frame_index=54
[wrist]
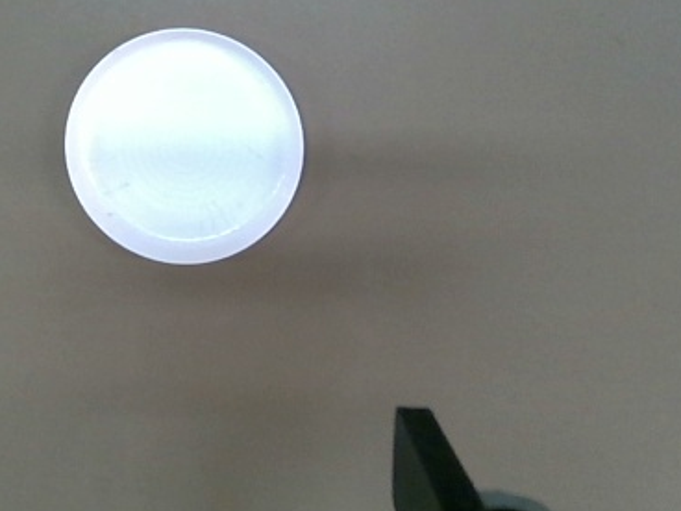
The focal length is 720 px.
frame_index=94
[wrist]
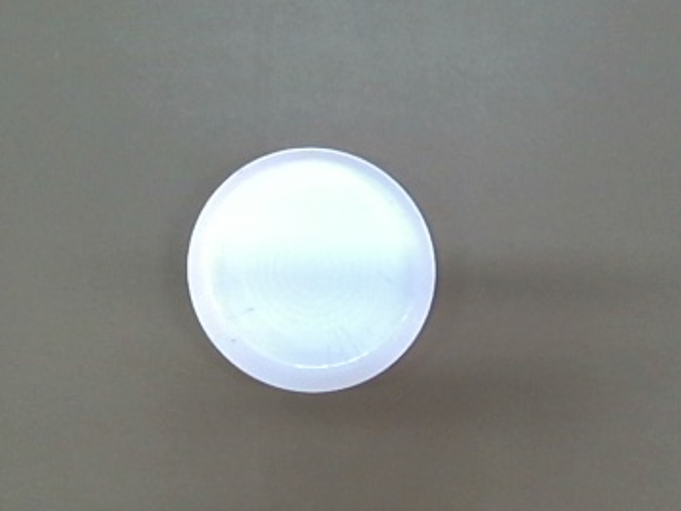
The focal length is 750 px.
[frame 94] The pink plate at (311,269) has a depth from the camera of 22 inches.
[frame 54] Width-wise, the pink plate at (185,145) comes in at 7 inches.
